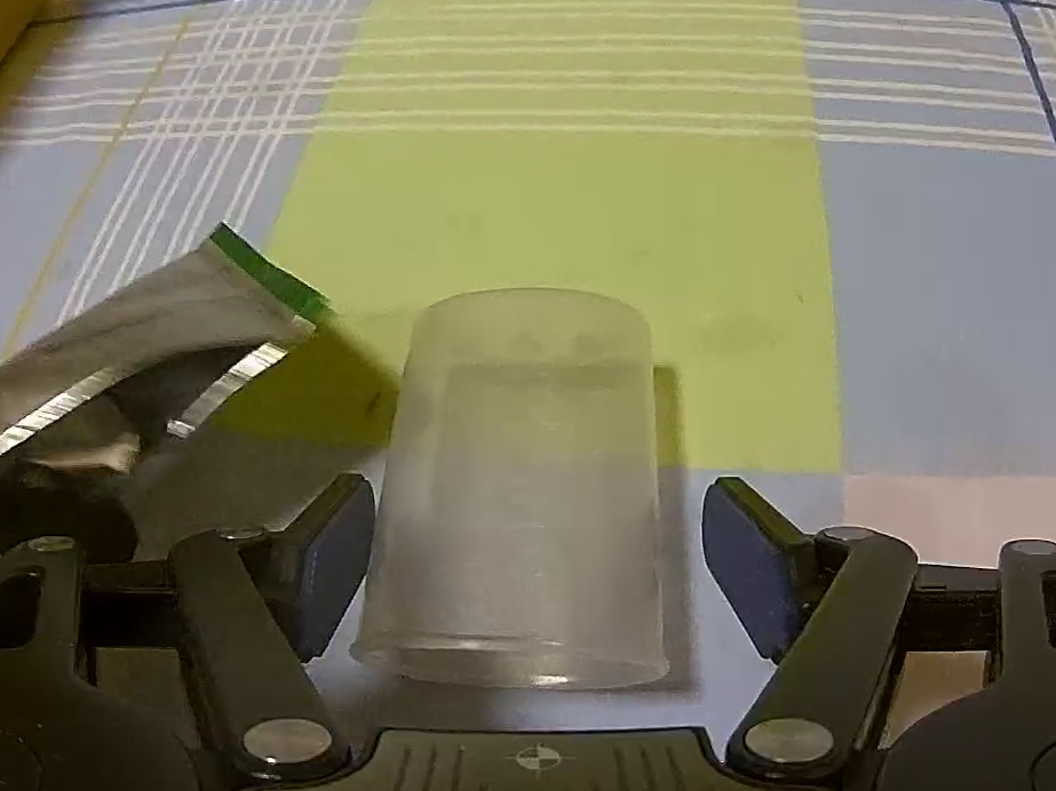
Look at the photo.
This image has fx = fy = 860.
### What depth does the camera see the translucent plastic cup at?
About 12.4 cm

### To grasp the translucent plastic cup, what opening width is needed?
About 4.5 cm

